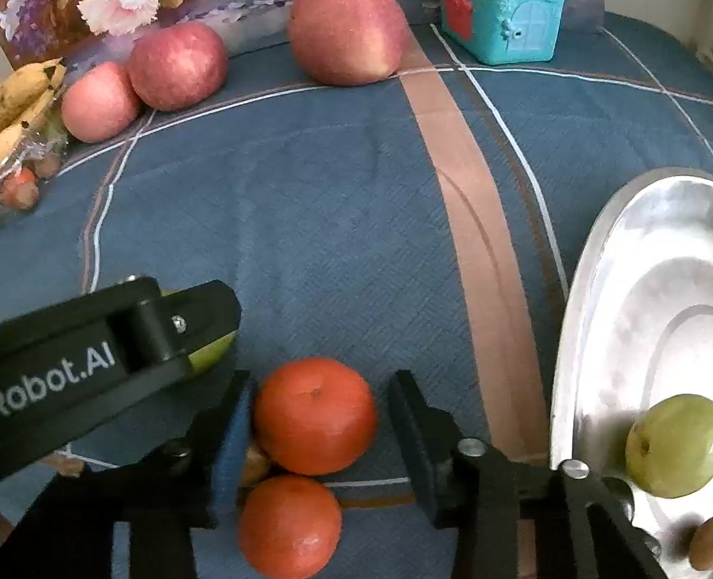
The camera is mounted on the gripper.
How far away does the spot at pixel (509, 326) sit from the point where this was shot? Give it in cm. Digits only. 13.0
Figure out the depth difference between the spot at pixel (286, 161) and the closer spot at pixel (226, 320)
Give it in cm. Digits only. 6.3
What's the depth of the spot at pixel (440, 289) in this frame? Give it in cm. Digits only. 13.9
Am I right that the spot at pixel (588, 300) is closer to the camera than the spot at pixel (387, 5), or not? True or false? True
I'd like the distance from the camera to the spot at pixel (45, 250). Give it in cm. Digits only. 18.5
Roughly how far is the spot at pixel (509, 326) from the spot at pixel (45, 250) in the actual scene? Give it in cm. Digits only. 28.7
